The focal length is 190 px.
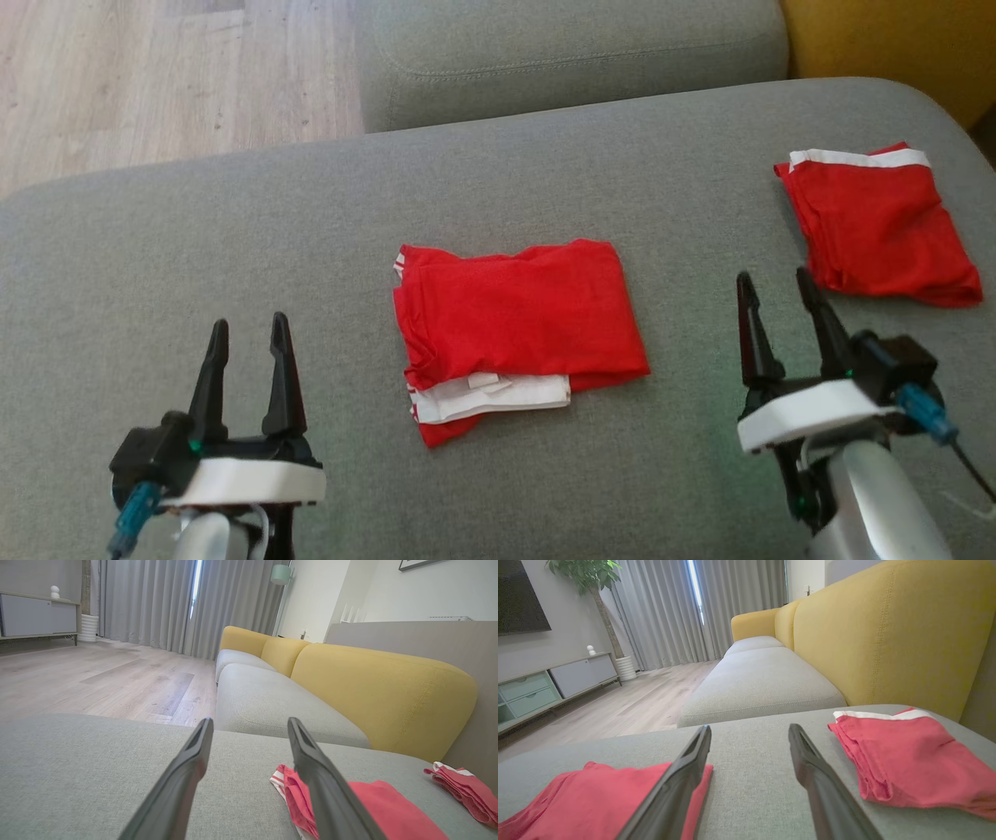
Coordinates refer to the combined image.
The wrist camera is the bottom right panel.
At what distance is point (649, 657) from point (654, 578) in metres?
1.33

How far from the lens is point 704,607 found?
3.27m

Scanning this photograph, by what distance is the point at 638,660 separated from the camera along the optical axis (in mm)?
3670

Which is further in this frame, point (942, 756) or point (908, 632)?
point (908, 632)

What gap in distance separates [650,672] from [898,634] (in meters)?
3.69

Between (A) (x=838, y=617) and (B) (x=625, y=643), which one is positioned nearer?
(A) (x=838, y=617)

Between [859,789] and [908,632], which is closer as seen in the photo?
[859,789]

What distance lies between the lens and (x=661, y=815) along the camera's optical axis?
2.42 inches

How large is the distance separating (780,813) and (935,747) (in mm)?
203

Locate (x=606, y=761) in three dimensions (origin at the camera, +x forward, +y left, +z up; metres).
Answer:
(0.344, 0.256, -0.086)

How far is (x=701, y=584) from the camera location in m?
3.12

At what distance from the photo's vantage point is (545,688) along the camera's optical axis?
1.76 m

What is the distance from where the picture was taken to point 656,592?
3.19 m

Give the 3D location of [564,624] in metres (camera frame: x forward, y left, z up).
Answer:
(2.295, 2.304, 1.142)

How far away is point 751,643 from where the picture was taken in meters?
1.97

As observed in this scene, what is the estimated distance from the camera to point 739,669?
0.91 meters

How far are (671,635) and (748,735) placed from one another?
12.230 feet
